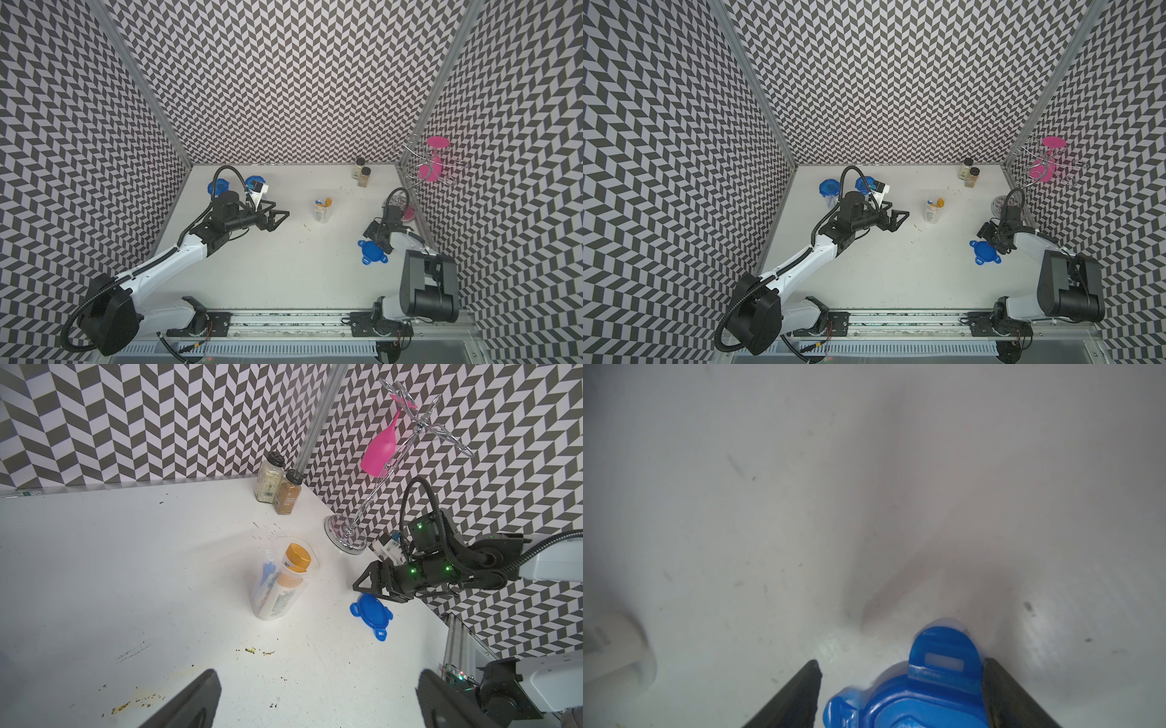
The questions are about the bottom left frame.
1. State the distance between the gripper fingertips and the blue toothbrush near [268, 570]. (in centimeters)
About 21.3 centimeters.
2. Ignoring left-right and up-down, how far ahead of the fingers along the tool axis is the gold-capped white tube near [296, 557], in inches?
About 8.2 inches.
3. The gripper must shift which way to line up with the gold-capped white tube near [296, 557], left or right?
Left.
